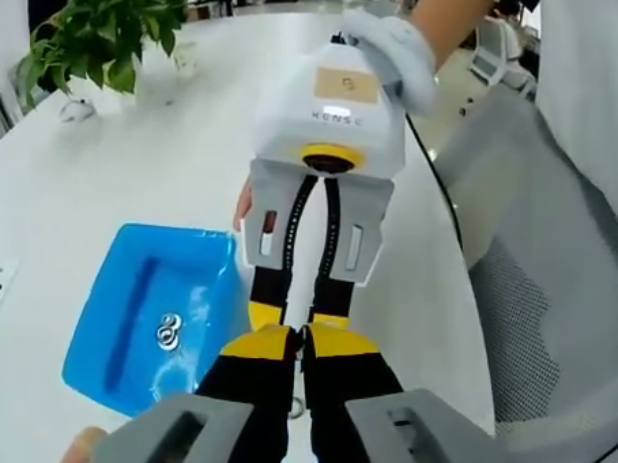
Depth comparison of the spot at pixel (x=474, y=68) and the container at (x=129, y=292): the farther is the spot at pixel (x=474, y=68).
